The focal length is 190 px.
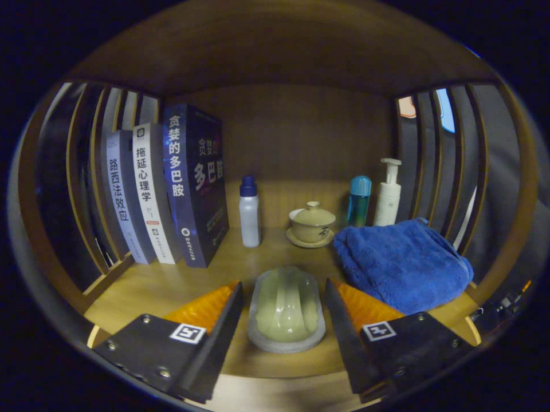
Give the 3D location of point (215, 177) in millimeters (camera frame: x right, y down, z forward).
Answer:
(-106, -60, 322)

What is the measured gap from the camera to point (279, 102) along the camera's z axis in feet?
1.072

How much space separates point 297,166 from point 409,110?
1.034 feet

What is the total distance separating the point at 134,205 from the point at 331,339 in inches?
12.60

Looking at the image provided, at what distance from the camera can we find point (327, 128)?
34.5 centimetres

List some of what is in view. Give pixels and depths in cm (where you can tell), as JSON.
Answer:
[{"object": "white pump dispenser bottle", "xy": [388, 194], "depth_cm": 30.1}, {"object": "folded blue terry towel", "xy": [402, 260], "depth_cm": 17.7}, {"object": "slatted wooden side rail", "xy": [81, 189]}, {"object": "wooden countertop", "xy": [162, 286], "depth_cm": 20.7}, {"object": "teal cylindrical bottle", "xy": [358, 200], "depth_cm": 29.4}]

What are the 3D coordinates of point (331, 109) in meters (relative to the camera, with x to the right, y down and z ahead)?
(0.114, -0.234, 0.331)

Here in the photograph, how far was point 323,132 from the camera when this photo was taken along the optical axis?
0.348 metres

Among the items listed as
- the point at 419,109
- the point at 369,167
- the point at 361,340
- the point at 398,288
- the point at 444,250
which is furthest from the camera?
the point at 369,167

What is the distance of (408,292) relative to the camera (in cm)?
12.9

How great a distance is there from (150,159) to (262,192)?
0.230m

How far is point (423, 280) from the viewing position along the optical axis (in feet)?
0.448

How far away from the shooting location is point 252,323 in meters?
0.135

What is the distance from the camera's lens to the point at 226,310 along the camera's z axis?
0.320 feet

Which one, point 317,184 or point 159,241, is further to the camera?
point 317,184

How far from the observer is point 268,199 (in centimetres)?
38.8

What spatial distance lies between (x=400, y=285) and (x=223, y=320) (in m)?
0.163

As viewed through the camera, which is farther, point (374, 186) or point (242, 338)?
point (374, 186)
